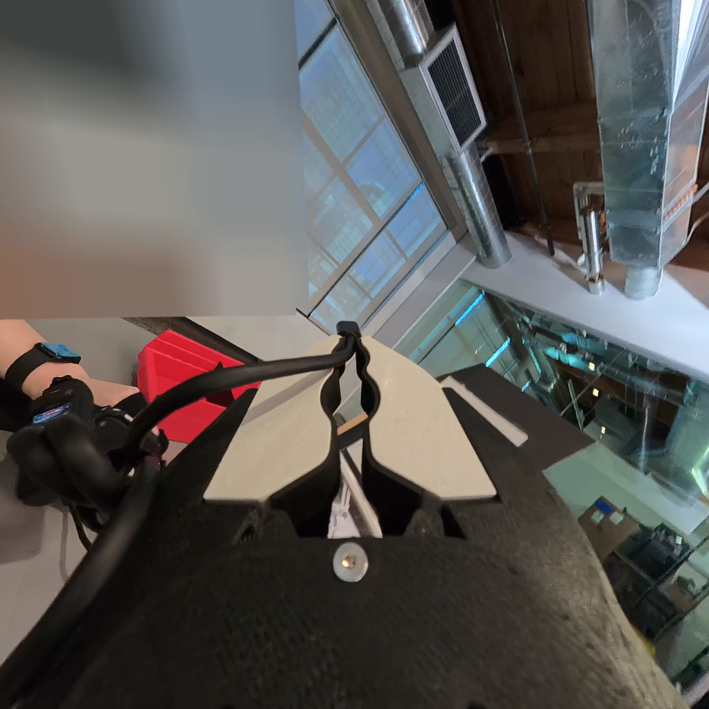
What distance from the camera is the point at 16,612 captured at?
25.3 cm

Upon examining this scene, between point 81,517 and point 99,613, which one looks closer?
point 99,613

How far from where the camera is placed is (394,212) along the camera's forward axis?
11.216 feet

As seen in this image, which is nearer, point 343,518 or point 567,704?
point 567,704

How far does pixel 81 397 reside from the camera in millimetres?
297

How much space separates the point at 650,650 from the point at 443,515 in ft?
21.12

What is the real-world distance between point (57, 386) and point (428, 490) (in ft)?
1.29

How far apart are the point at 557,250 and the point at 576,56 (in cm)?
156.9

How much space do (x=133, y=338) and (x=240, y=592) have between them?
81.7 centimetres

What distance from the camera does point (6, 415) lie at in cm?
35.2

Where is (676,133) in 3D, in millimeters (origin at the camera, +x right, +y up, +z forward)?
(1564, 1073, 1444)

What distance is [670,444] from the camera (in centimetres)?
435.5

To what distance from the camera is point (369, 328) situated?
3934mm

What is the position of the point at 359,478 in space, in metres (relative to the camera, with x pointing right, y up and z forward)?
(0.010, -0.240, 0.578)

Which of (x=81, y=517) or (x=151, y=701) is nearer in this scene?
(x=151, y=701)

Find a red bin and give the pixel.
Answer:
[168,363]

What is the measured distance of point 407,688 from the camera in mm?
38

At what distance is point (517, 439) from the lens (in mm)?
518

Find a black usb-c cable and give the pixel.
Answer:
(230, 380)
